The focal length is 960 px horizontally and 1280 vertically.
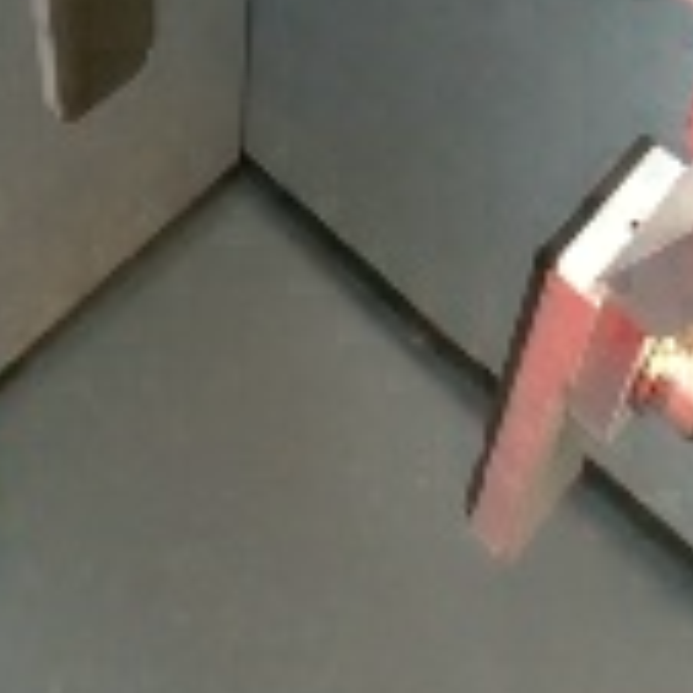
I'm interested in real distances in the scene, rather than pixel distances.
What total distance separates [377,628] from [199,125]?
0.175 m

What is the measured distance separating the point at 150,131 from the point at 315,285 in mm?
81

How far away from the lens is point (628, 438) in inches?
13.54

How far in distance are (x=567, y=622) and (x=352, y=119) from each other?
168 mm

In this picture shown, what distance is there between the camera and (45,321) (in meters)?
0.355

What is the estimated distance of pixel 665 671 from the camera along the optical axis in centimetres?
32.1

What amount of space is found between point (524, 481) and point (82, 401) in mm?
251

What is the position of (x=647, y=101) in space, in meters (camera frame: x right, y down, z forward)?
(0.101, -0.062, 0.350)

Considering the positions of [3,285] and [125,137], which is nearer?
[3,285]

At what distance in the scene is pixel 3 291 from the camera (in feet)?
1.130

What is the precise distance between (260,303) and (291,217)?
0.127 feet

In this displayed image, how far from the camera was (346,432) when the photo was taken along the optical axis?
0.356 m

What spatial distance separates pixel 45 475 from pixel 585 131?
0.697 feet

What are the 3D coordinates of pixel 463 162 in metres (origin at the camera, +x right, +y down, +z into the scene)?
(0.042, -0.051, 0.374)

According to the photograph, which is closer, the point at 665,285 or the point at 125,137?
the point at 665,285

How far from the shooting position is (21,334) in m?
0.349

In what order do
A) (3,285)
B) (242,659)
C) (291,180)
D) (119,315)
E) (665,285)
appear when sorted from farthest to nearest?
(291,180) → (119,315) → (3,285) → (242,659) → (665,285)

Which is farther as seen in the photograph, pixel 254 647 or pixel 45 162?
pixel 45 162

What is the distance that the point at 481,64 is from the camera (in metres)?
0.374

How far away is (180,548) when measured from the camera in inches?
12.75

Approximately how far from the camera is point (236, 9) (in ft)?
1.343

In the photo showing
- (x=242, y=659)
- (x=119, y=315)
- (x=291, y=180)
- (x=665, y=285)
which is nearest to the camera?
(x=665, y=285)

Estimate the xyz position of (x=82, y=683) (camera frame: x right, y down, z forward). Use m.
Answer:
(-0.084, 0.081, 0.294)
